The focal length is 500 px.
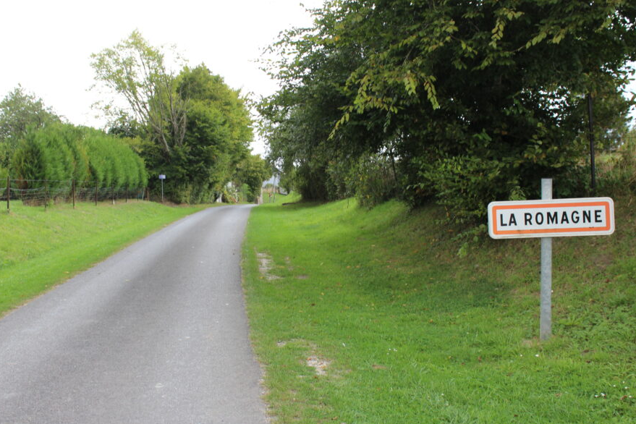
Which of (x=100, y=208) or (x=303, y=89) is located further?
(x=100, y=208)

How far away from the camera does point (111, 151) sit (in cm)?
3278

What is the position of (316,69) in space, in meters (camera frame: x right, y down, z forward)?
(-0.04, -3.07, 10.87)

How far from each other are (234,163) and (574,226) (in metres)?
49.2

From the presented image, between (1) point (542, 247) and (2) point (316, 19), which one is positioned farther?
(2) point (316, 19)

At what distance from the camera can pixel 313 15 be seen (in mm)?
10388

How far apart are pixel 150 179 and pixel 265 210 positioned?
41.9 feet

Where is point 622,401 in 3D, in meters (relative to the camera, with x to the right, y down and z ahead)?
(2.32, 1.45, 3.86)

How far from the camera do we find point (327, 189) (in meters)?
33.5

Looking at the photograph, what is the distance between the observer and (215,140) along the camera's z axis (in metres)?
42.9

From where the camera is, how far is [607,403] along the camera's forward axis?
391cm

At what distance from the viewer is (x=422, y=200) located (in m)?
14.8

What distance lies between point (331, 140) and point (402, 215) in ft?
15.1

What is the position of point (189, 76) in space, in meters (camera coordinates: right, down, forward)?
(-12.04, -12.66, 46.68)

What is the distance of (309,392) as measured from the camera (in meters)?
4.51

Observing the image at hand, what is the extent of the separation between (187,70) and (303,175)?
21.6 meters

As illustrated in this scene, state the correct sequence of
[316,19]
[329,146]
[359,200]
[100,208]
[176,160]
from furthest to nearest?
[176,160] → [100,208] → [359,200] → [329,146] → [316,19]

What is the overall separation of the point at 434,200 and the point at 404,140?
12.4 feet

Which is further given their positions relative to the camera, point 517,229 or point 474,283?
point 474,283

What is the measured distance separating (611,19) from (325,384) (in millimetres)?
5906

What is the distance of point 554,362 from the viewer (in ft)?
15.6

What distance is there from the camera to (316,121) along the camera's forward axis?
11.6 metres

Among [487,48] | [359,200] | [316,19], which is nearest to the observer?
[487,48]
